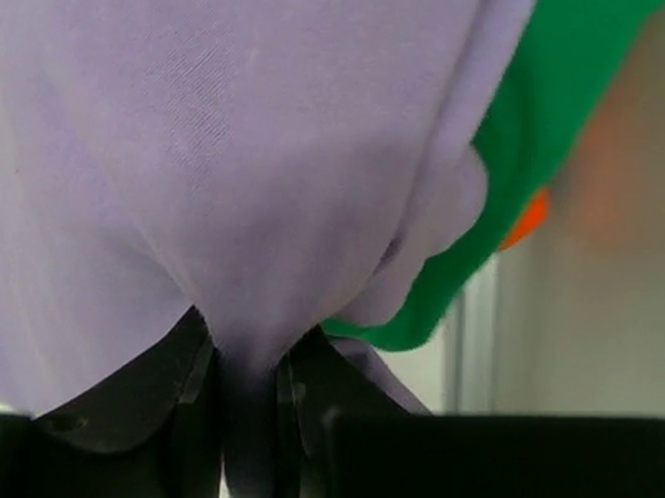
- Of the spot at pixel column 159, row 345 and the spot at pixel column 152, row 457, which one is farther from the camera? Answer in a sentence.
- In terms of distance to the camera, between the spot at pixel column 152, row 457 and the spot at pixel column 159, row 345 the larger belongs to the spot at pixel column 159, row 345.
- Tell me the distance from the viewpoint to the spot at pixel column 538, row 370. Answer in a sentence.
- Along the camera's viewing axis, the spot at pixel column 538, row 370 is 36.9 cm out.
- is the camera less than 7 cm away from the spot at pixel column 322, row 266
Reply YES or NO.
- NO
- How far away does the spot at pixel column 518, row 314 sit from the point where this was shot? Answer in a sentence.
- The picture puts the spot at pixel column 518, row 314 at a depth of 37.1 cm.
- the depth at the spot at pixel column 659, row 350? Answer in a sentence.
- The camera's distance to the spot at pixel column 659, row 350 comes out to 28.9 cm.
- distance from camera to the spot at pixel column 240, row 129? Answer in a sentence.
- The spot at pixel column 240, row 129 sits 11.0 cm from the camera.
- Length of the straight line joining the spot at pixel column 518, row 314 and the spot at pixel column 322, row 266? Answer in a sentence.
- The segment joining the spot at pixel column 518, row 314 and the spot at pixel column 322, row 266 has a length of 28.4 cm.
